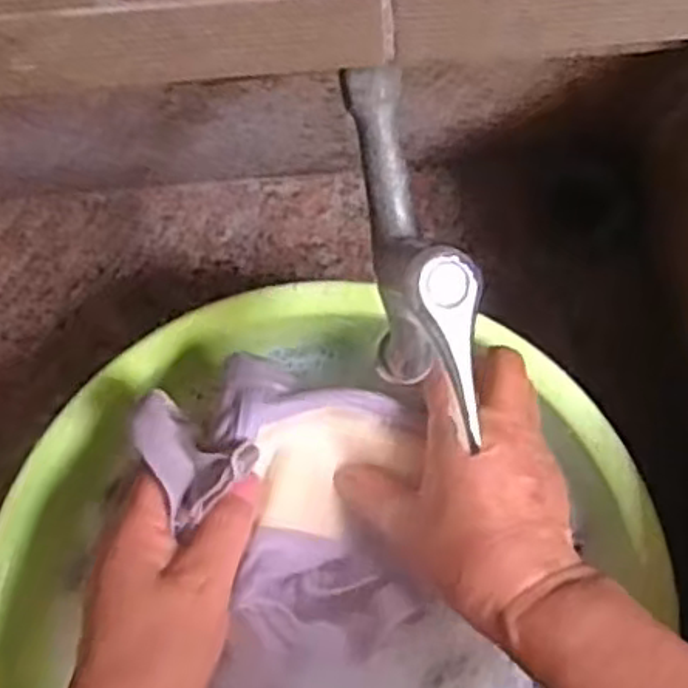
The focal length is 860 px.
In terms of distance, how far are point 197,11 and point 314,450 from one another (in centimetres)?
25.4

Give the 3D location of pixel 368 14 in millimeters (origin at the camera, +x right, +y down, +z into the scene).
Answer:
(7, -95, 240)

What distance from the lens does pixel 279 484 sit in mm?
425

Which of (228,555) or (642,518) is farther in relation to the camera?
(642,518)

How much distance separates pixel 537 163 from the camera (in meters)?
0.588

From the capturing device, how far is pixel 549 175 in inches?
23.12

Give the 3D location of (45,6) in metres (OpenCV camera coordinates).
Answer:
(-0.079, -0.090, 0.229)

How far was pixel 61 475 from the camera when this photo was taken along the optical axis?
0.471 m

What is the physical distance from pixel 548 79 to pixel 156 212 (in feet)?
0.979

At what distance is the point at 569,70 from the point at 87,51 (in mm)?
284

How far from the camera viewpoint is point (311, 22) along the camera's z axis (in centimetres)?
24.3

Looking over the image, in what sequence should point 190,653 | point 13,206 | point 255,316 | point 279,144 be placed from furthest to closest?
point 13,206 > point 279,144 > point 255,316 > point 190,653

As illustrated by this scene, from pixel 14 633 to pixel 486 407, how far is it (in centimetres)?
26.5

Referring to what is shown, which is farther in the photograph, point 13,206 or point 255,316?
point 13,206

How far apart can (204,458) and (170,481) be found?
19 mm

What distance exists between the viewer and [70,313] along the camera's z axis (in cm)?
61.8

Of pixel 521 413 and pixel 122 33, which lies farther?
pixel 521 413

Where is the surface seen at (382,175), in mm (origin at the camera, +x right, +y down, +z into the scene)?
(14, -62, 310)

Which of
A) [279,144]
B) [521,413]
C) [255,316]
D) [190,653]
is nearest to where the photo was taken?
[190,653]

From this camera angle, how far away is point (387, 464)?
0.424 meters

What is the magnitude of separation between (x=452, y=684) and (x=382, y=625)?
0.081 meters

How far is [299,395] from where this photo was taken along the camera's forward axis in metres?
0.412

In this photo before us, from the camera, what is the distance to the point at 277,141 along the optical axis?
543mm
